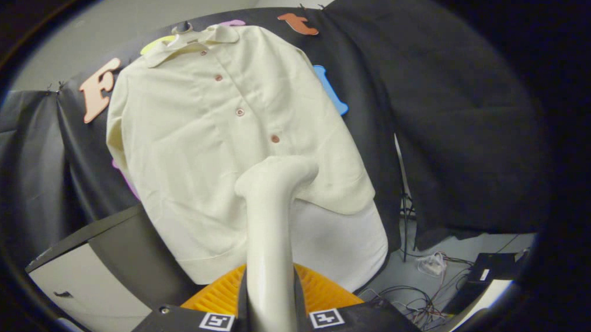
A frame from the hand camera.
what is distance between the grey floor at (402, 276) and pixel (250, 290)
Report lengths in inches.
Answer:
59 in
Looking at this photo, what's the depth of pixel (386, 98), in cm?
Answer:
83 cm
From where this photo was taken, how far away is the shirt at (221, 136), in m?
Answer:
0.31 m
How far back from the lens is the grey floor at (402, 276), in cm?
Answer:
102 cm
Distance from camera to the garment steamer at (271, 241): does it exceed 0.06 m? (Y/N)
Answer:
Y
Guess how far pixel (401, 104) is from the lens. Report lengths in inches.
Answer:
31 in
